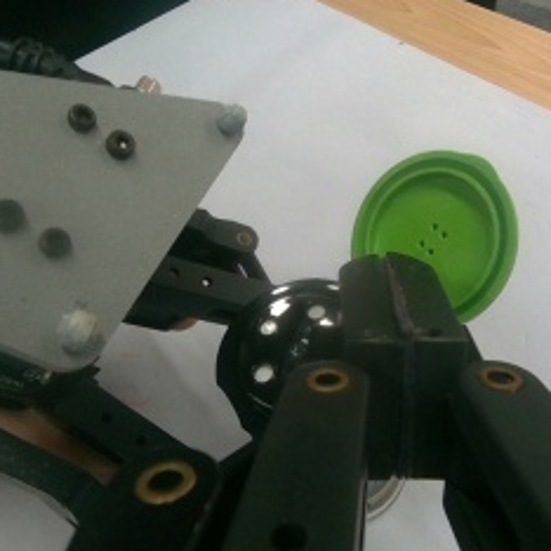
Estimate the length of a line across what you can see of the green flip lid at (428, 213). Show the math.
Real size ~ 3.7 cm
Opposite edges: (376, 183), (514, 264)
Apparent size = sqrt((514 - 376)**2 + (264 - 183)**2) = 160 px
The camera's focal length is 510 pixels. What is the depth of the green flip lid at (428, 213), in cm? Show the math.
Distance = focal length * real size / apparent size = 510 * 3.7 / 160 = 11.8 cm
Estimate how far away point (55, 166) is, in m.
0.067
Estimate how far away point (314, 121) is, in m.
0.324
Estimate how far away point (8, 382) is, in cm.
9.3
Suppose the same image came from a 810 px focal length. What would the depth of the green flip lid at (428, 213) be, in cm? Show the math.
Distance = focal length * real size / apparent size = 810 * 3.7 / 160 = 18.7 cm
